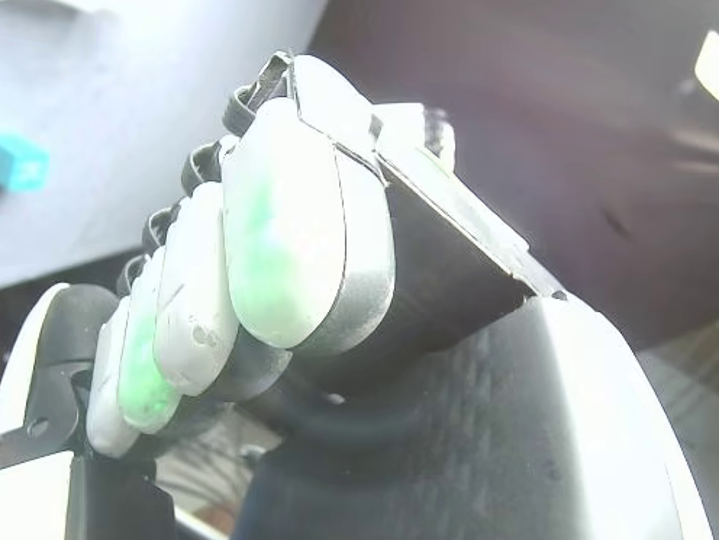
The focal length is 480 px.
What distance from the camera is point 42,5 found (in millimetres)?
342

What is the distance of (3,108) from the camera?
0.350m

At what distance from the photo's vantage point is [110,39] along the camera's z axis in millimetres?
420

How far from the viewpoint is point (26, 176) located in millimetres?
356

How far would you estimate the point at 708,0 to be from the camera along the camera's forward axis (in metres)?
0.675

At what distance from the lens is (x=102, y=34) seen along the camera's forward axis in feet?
1.338

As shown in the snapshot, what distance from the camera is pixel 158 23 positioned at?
46.7 cm
